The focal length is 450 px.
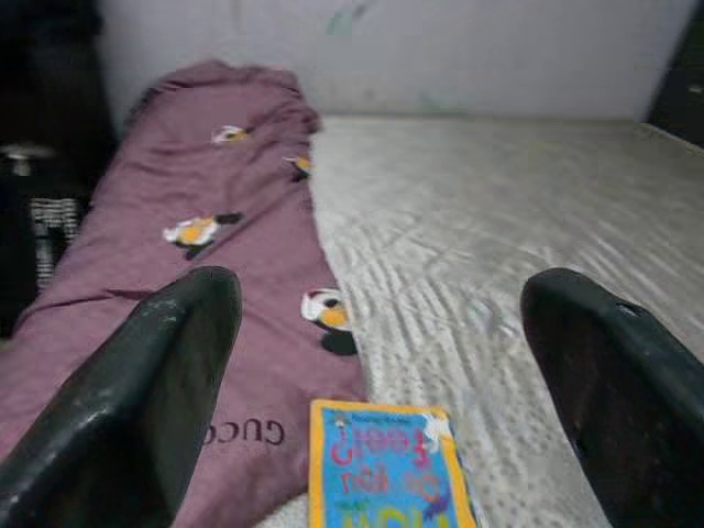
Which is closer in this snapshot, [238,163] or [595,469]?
[595,469]

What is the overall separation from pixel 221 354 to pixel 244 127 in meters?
1.137

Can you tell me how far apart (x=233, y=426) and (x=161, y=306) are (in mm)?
390

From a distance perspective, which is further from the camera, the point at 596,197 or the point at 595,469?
the point at 596,197

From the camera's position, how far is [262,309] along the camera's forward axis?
24.55 inches

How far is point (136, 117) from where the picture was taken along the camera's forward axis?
3.814 ft

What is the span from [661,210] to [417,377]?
832 millimetres

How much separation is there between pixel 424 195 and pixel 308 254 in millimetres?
376

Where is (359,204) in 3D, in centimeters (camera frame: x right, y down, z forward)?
(0.8, -12.8, 94.7)

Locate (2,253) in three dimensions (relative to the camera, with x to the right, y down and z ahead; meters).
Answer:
(-0.824, -0.026, 1.039)

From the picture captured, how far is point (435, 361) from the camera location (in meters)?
0.603

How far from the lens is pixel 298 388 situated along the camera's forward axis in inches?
20.27

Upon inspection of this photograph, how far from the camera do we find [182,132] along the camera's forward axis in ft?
3.499

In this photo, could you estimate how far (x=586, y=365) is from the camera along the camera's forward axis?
76 mm

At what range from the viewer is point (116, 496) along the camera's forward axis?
0.061 m

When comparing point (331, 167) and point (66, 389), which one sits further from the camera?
point (331, 167)

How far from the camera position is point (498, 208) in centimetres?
98.1
